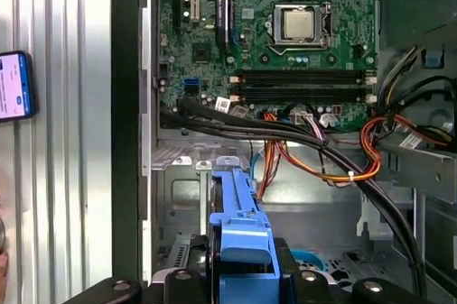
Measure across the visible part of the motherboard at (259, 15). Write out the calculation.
True size ≈ 24.3 cm
Endpoints: (160, 15), (375, 15)
Apparent size = 375 - 160 = 215 px
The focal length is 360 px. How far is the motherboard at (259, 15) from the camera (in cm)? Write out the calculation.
Depth = focal length · true size / apparent size = 360 · 24.3 / 215 = 40.7 cm
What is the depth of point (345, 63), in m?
0.401
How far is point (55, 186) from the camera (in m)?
0.425
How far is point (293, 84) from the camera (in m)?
0.399
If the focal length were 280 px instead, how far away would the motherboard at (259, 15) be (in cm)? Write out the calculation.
Depth = focal length · true size / apparent size = 280 · 24.3 / 215 = 31.6 cm
